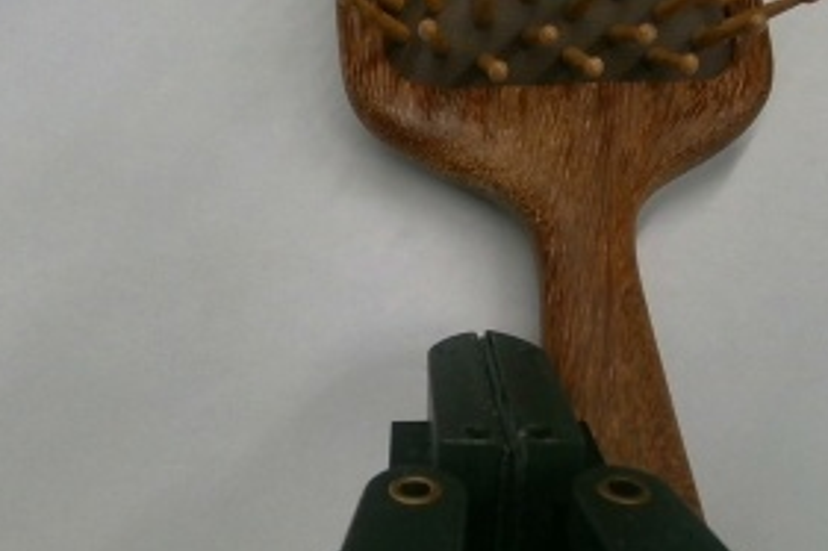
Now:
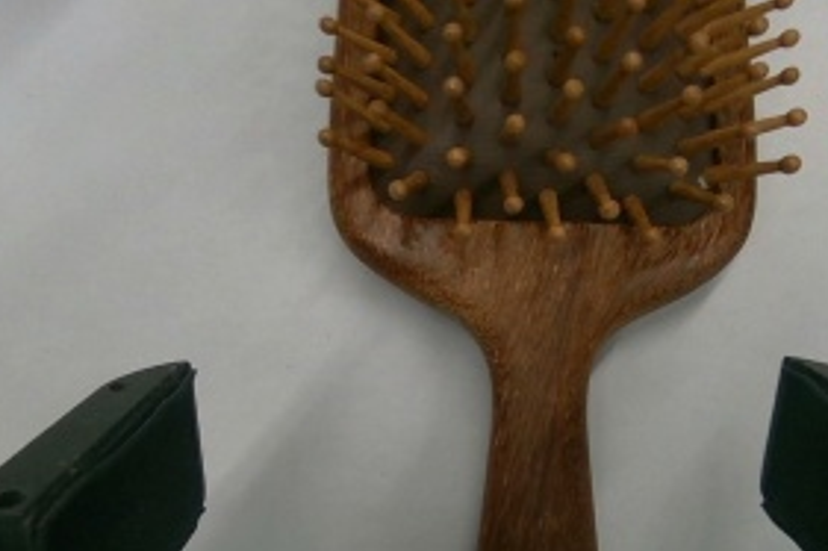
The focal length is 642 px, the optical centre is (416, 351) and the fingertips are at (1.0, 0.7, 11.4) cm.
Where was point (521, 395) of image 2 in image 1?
[570, 248]
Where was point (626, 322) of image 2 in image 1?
[664, 180]
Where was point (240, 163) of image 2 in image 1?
[240, 78]
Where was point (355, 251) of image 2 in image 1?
[374, 130]
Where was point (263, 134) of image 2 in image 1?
[263, 52]
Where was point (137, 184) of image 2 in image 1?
[131, 105]
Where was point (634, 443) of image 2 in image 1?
[684, 312]
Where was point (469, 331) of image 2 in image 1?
[504, 199]
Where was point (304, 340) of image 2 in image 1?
[326, 241]
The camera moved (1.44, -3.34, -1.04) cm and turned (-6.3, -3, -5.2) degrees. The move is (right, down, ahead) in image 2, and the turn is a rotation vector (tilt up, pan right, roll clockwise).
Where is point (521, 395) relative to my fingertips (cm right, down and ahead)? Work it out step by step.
In image 1: (570, 248)
Lens distortion: small
Corrected for the turn = (570, 248) rotated by (6.3, 3, 5.2) degrees = (622, 189)
Shift in y = 189 − 395 = -206 px
Pixels from centre = 189 − 351 = -162 px
Depth = (focal length × move down − pixels from centre × move ahead) ÷ shift = (642 × (-3.34) − (-162) × (-1.04)) ÷ (-206) = (-2144.28 − 168.48) ÷ (-206) = -2312.76 ÷ (-206) = 11.2 cm
Right of the camera = (x − centre x) × depth ÷ focal length = (521 − 416) × 11.2 ÷ 642 = 1.8 cm
Down from the camera = (y − centre y) × depth ÷ focal length = (395 − 351) × 11.2 ÷ 642 = 0.8 cm
From the fingertips = (right, down, depth) − fingertips = (1.8, 0.8, 11.2) − (1.0, 0.7, 11.4) = (0.8, 0.1, -0.2) cm
Between the fingers? yes
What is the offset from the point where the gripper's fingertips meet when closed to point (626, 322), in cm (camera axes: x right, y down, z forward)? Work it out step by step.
In image 1: (664, 180)
Lens distortion: small
Corrected for the turn = (664, 180) rotated by (6.3, 3, 5.2) degrees = (732, 123)
Shift in y = 123 − 322 = -199 px
Pixels from centre = 123 − 351 = -228 px
Depth = (focal length × move down − pixels from centre × move ahead) ÷ shift = (642 × (-3.34) − (-228) × (-1.04)) ÷ (-199) = (-2144.28 − 237.12) ÷ (-199) = -2381.4 ÷ (-199) = 12.0 cm
Right of the camera = (x − centre x) × depth ÷ focal length = (626 − 416) × 12.0 ÷ 642 = 3.9 cm
Down from the camera = (y − centre y) × depth ÷ focal length = (322 − 351) × 12.0 ÷ 642 = -0.5 cm
From the fingertips = (right, down, depth) − fingertips = (3.9, -0.5, 12.0) − (1.0, 0.7, 11.4) = (2.9, -1.2, 0.6) cm
Between the fingers? maybe
